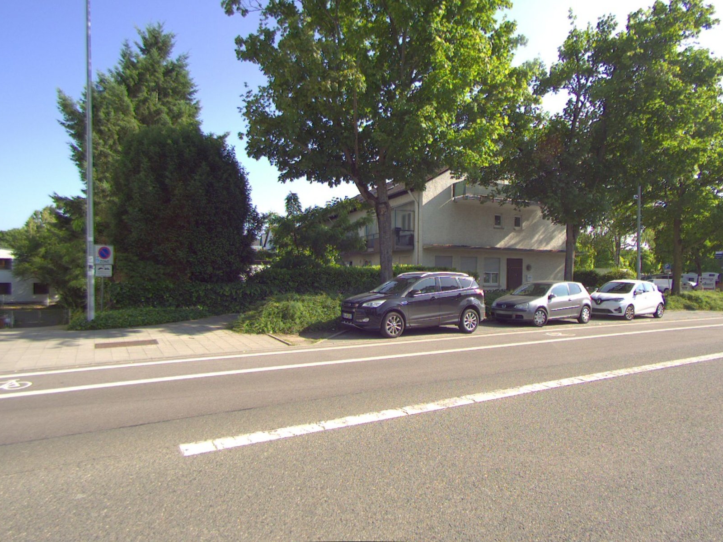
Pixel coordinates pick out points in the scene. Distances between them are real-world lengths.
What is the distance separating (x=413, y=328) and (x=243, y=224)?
299 inches

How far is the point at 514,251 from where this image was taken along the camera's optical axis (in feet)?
95.0

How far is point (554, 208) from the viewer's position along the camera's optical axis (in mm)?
19553

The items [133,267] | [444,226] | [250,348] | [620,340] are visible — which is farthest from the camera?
[444,226]

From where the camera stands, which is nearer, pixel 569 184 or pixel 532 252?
pixel 569 184

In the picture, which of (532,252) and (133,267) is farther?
(532,252)

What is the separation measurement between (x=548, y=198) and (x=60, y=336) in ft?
57.5

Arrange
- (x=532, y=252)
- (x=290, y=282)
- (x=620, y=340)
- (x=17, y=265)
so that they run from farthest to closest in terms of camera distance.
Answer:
(x=17, y=265) > (x=532, y=252) > (x=290, y=282) > (x=620, y=340)

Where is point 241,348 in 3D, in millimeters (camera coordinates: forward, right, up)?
(9377, -2529, -1585)

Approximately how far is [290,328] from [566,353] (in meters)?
6.86

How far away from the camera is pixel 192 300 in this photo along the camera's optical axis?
50.1 feet

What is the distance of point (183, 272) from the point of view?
1496cm

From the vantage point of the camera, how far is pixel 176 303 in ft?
49.1

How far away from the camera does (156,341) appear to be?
32.2ft

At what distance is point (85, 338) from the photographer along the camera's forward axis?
10022 mm

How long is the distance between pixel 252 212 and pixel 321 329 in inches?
242

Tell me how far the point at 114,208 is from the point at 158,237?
1636 millimetres

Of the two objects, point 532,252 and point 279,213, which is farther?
point 532,252

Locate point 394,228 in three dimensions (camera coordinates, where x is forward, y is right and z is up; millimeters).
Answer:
(27231, 2011, 2497)

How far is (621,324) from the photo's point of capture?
14041 mm

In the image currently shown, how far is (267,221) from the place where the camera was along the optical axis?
746 inches

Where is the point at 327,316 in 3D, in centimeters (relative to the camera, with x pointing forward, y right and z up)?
(1297, -100, -128)

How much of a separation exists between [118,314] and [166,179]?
14.1 feet
